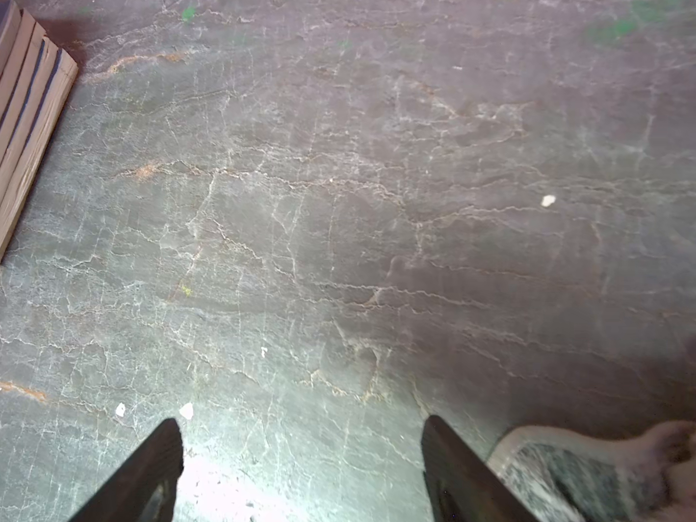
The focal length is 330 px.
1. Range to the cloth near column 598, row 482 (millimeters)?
160 millimeters.
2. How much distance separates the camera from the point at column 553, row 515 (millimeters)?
167 millimeters.
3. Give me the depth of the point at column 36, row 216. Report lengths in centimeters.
24 centimeters.
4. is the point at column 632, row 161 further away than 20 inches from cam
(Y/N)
N.
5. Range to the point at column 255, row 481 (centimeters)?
18 centimeters.
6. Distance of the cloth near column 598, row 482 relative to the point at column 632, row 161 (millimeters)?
154 millimeters.
